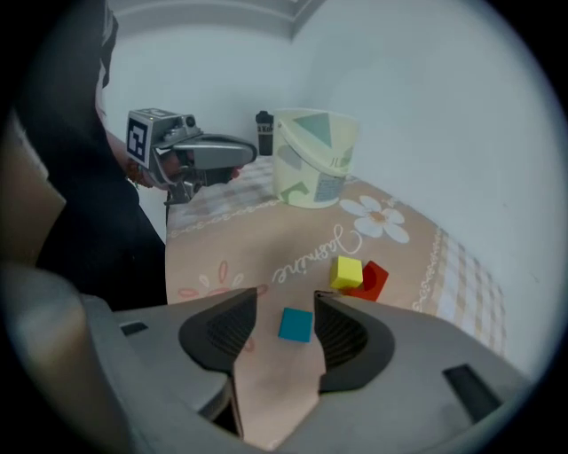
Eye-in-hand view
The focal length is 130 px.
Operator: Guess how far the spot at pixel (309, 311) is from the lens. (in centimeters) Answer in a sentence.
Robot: The spot at pixel (309, 311) appears at a camera distance of 13.4 centimetres.
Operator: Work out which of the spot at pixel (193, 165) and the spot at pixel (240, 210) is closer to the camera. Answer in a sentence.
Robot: Of the spot at pixel (193, 165) and the spot at pixel (240, 210), the camera is closer to the spot at pixel (193, 165).
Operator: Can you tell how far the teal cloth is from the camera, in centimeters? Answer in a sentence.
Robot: I'd need a view that shows the teal cloth, and this one doesn't.
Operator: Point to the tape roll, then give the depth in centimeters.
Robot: I can't find the tape roll in this picture.
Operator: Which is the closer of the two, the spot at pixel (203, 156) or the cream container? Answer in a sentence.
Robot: Of the spot at pixel (203, 156) and the cream container, the lower depth value goes to the spot at pixel (203, 156).
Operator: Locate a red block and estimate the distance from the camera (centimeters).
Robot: (374, 278), 13.4 centimetres
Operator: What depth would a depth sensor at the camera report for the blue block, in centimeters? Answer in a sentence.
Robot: In camera coordinates, the blue block has a depth of 11.3 centimetres.
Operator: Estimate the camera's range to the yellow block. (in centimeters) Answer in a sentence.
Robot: The z-distance from the camera to the yellow block is 14.0 centimetres.
